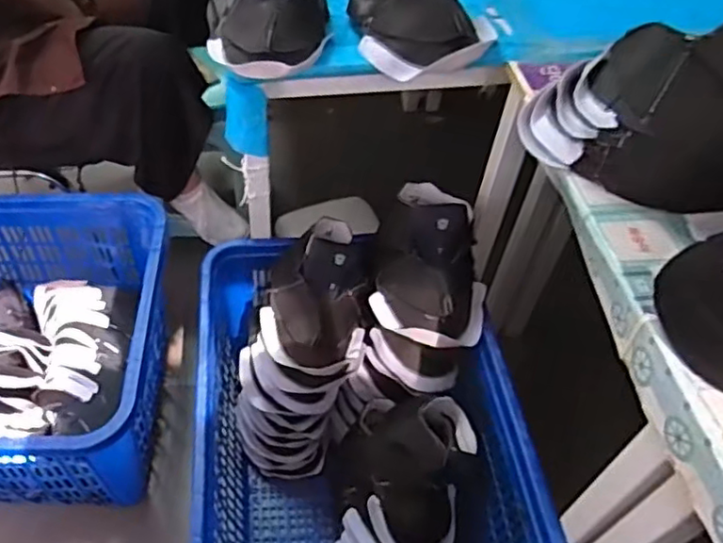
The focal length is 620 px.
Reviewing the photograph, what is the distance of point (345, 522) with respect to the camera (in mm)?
1184

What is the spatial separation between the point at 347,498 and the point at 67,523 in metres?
0.574

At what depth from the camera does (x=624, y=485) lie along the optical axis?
0.767m

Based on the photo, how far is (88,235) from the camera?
130.3 centimetres

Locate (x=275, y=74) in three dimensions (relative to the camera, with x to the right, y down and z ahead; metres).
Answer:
(-0.136, -0.289, 0.916)

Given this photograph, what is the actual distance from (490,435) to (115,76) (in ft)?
3.168

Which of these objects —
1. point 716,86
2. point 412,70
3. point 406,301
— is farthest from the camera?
point 406,301

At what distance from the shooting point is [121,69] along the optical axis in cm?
116.7

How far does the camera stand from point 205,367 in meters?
1.018

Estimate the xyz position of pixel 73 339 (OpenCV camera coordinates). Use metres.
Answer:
(-0.650, 0.155, 1.276)

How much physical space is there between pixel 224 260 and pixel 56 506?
61.6 cm

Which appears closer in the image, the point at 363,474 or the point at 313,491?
the point at 363,474

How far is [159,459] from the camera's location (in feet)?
4.205

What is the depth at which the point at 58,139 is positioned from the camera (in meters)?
1.232

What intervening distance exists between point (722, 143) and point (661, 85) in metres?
0.084

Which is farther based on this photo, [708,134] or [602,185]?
[602,185]

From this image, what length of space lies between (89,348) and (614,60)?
1.064 meters

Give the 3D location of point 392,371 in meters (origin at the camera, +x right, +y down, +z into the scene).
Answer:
(0.043, 0.187, 1.165)

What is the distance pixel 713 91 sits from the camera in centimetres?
69.6

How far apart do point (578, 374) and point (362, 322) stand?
1.799ft

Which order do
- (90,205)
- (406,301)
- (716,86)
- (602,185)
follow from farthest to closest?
(90,205) > (406,301) > (602,185) > (716,86)

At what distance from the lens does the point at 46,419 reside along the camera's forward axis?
1.177 meters

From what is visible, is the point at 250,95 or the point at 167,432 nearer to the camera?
the point at 250,95
